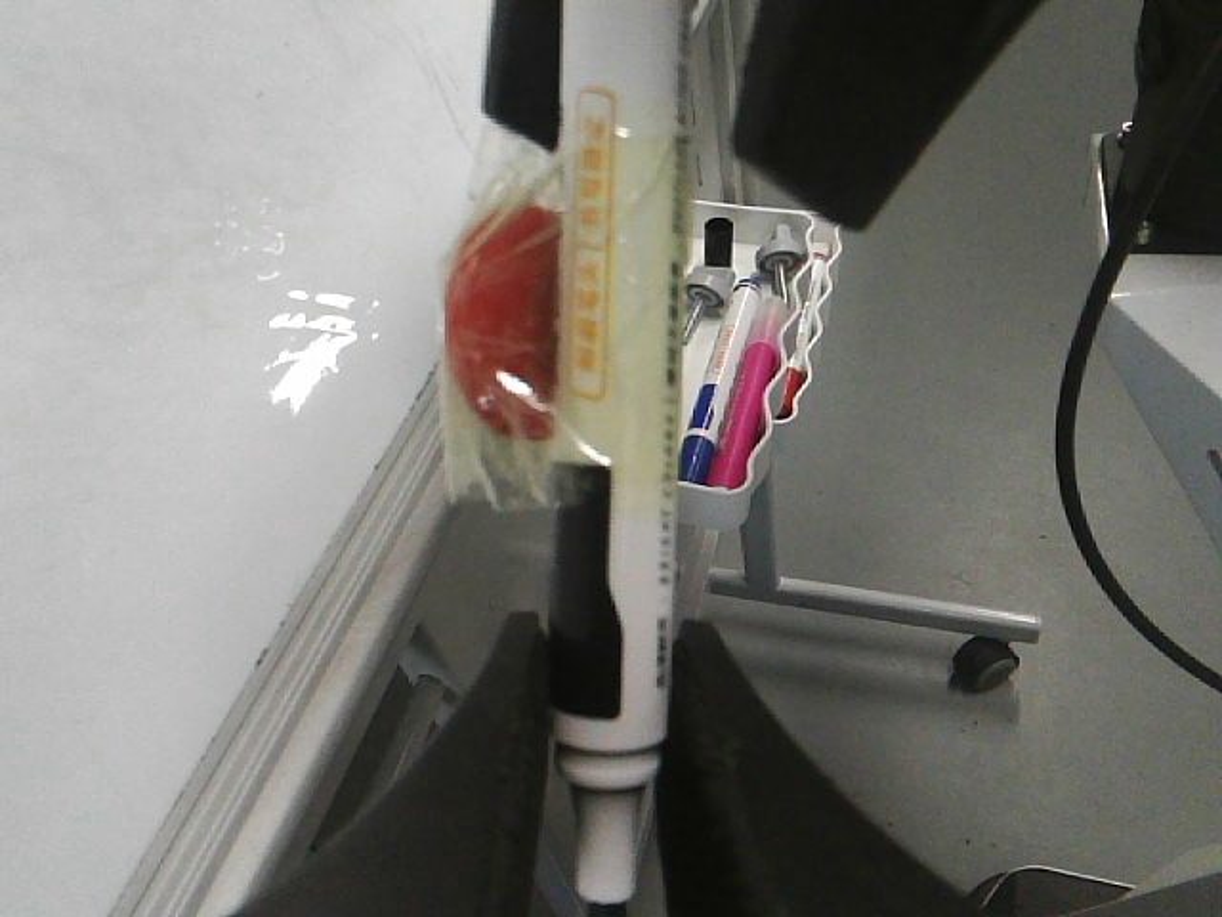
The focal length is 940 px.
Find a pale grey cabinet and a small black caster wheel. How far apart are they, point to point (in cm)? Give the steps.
Pale grey cabinet: at (1169, 365), depth ≈ 34.0 cm
Small black caster wheel: at (984, 661), depth ≈ 105.1 cm
Difference in the image plane ≈ 35.7 cm
Depth difference = 105.1 - 34.0 = 71.1 cm
Distance = √(difference in the image plane² + depth difference²) = √(35.7² + 71.1²) = 79.6 cm
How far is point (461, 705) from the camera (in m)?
0.090
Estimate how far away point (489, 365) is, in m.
0.108
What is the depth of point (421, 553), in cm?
20.1
